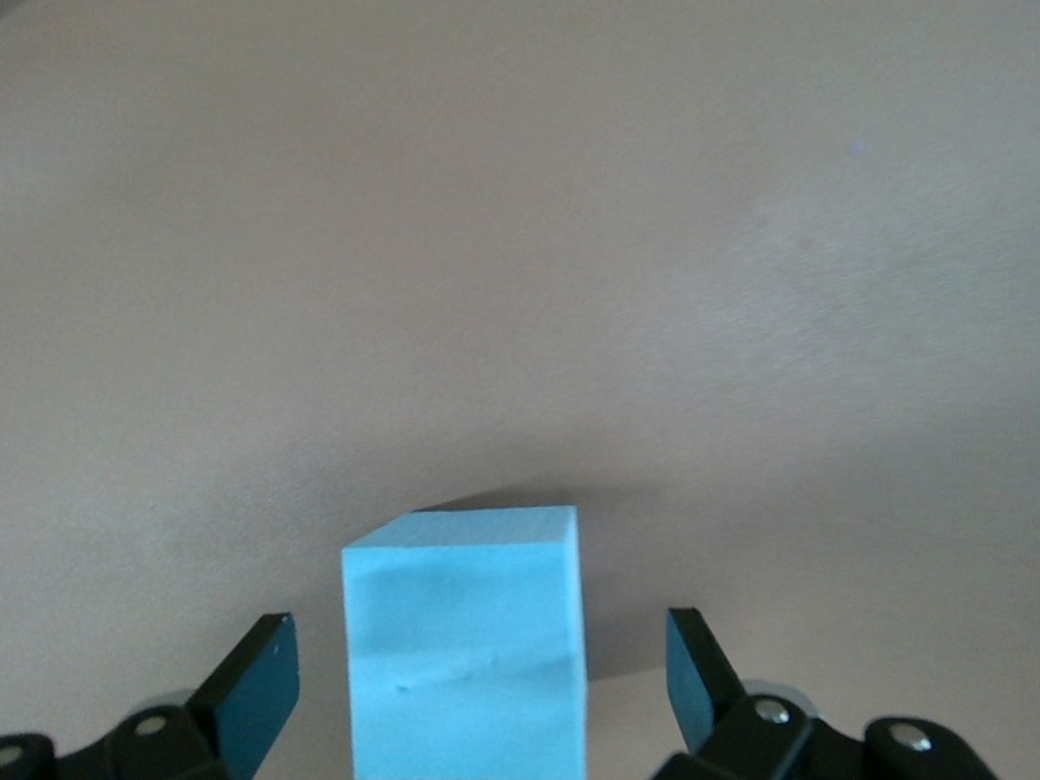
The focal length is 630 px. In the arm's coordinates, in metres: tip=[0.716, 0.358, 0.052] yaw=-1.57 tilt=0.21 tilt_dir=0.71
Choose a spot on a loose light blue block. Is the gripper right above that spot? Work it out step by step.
Loose light blue block: pixel (467, 642)
Where the gripper would land: (482, 621)
Error right in the image ~ -0.002 m
Error up in the image ~ -0.003 m
Image right, in the arm's axes = (cos(yaw), sin(yaw)) = (cos(-1.57), sin(-1.57)) = (0.001, -1.000)
Image up, in the arm's axes = (-sin(yaw), cos(yaw)) = (1.000, 0.001)
Move = error right * image right + error up * image up = -0.002 * (0.001, -1.000) + (-0.003) * (1.000, 0.001) = (-0.003, 0.002) m
Target = tip + move = (0.716, 0.358) + (-0.003, 0.002) = (0.713, 0.360) m
Distance to move = sqrt((-0.003)**2 + 0.002**2) = 0.004 m
Lined up (within 0.02 m)? 0.004 < 0.02, so yes
